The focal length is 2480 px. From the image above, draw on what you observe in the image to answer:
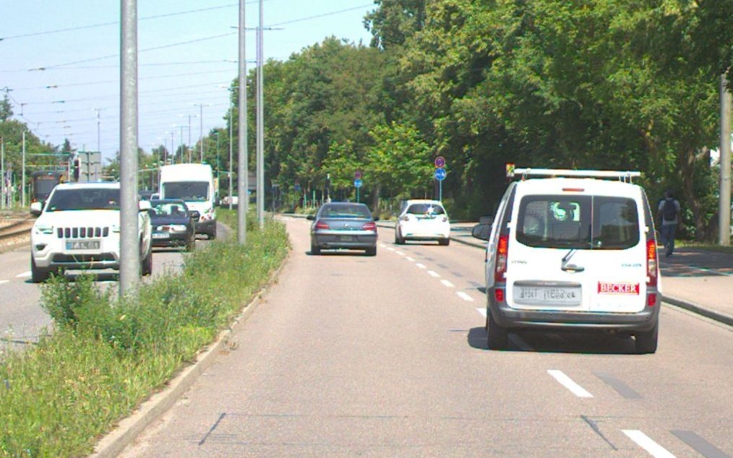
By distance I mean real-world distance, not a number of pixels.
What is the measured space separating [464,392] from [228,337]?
477 centimetres

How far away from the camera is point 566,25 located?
2977 inches

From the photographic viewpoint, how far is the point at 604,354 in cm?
2400

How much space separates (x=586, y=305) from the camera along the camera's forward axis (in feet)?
79.3

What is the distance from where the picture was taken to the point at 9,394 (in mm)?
15335

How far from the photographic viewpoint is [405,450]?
14448mm

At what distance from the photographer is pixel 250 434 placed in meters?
15.2

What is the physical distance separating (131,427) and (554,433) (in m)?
2.77

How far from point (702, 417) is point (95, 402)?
4306mm

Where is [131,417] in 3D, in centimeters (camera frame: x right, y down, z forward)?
(-141, 113, 1494)

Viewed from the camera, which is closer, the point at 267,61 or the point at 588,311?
the point at 588,311

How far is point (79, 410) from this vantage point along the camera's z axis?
14648 millimetres

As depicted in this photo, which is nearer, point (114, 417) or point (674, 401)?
point (114, 417)

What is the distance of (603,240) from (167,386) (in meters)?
7.88

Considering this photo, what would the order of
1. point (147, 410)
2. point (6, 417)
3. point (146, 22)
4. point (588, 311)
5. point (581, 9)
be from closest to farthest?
1. point (6, 417)
2. point (147, 410)
3. point (146, 22)
4. point (588, 311)
5. point (581, 9)

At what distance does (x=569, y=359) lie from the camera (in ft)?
76.1

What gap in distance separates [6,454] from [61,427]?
1.51 meters

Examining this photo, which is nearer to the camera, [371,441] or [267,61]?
[371,441]

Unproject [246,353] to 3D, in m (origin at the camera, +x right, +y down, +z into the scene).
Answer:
(-1.10, 1.13, 22.67)

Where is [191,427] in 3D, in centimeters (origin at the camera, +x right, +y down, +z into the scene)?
(-109, 124, 1556)

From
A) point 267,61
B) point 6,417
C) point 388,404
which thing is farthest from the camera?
point 267,61

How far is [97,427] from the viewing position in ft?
44.7

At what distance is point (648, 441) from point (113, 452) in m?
3.65
